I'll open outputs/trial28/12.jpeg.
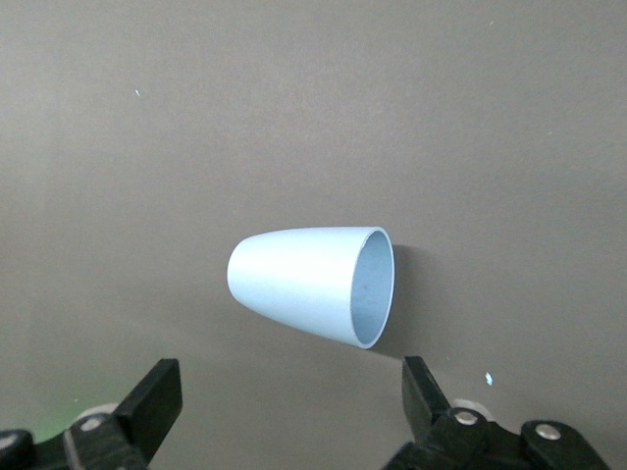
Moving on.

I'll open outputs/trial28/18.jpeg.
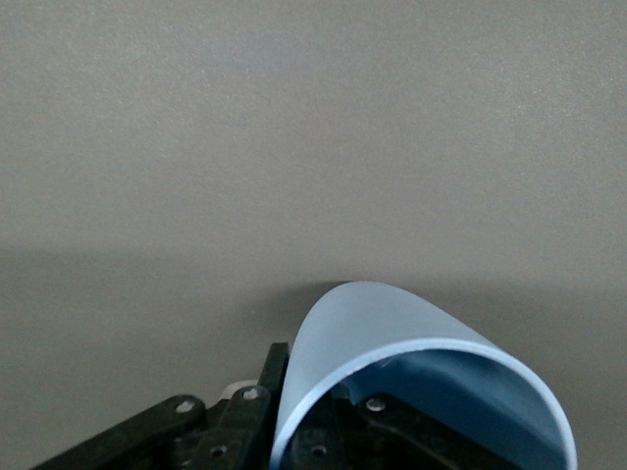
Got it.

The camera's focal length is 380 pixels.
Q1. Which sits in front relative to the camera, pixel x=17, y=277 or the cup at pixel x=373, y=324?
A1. cup at pixel x=373, y=324

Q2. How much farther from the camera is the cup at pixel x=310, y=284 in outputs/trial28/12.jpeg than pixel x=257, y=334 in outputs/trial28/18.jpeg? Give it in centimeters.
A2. 3.5

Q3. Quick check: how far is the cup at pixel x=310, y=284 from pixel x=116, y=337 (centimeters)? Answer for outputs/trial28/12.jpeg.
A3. 28.3

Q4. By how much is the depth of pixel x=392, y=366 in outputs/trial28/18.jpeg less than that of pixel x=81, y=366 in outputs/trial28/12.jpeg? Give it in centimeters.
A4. 23.8

